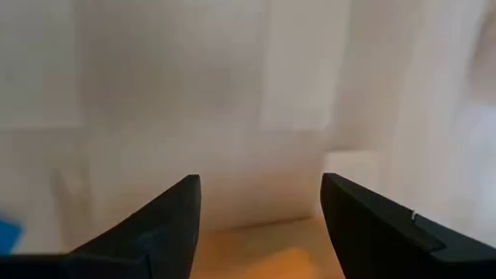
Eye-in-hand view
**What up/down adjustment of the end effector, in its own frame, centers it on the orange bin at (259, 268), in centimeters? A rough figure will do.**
down by 7 centimeters

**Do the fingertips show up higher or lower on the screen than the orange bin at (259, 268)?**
higher

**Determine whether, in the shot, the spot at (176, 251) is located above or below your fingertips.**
below

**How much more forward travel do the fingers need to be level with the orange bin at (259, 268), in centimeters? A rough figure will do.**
4 centimeters

